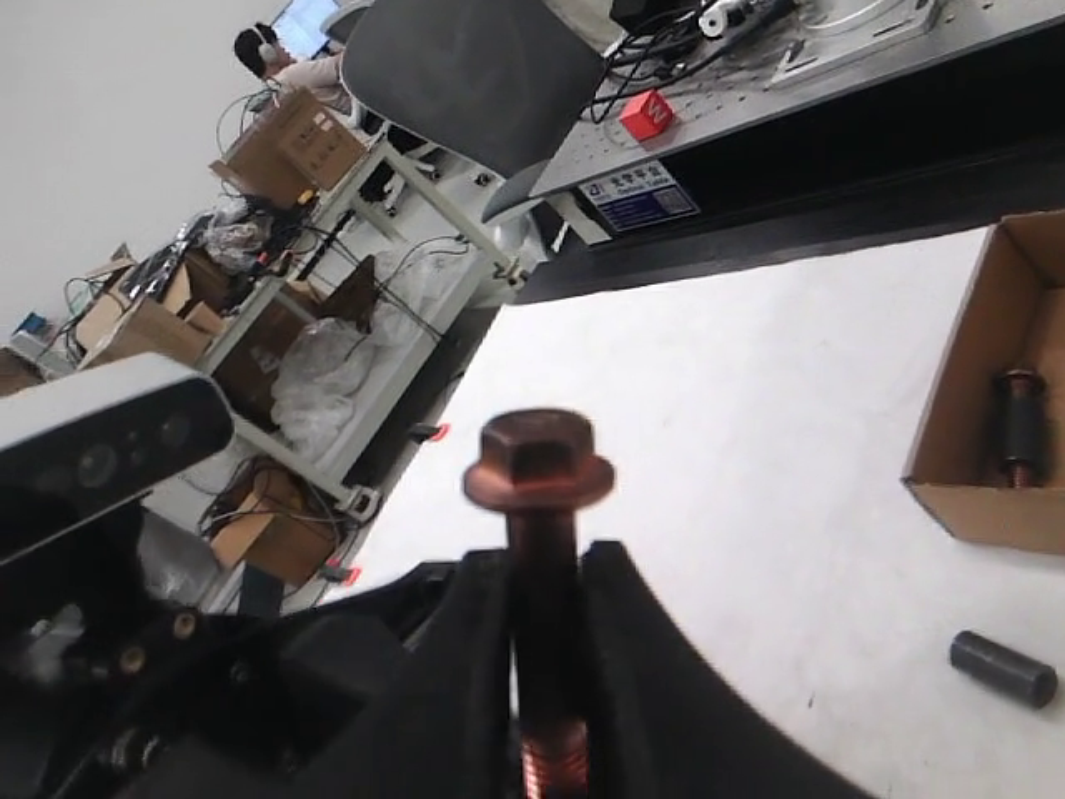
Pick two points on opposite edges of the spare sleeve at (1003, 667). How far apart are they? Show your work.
True span ≈ 1.6 cm
Edges: (993, 689), (1012, 650)
Apparent span = √((1012 - 993)² + (689 - 650)²) = 43 px
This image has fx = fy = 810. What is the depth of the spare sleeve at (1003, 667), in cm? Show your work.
Depth = focal length · true span / apparent span = 810 · 1.6 / 43 = 30.1 cm
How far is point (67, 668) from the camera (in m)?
0.19
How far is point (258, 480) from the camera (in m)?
2.54
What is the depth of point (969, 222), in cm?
48.8
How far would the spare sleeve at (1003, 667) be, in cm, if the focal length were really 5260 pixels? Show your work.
Depth = focal length · true span / apparent span = 5260 · 1.6 / 43 = 195.7 cm
